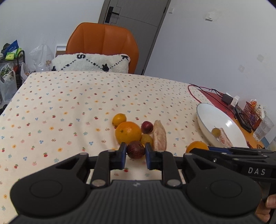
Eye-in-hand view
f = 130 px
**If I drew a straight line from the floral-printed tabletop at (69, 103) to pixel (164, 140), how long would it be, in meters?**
0.210 meters

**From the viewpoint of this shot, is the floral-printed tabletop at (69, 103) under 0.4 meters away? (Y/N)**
Y

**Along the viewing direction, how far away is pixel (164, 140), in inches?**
8.6 inches

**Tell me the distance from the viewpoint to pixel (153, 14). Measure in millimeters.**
1389 millimeters

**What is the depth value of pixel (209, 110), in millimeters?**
372 millimeters

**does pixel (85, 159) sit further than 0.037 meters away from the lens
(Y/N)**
Y

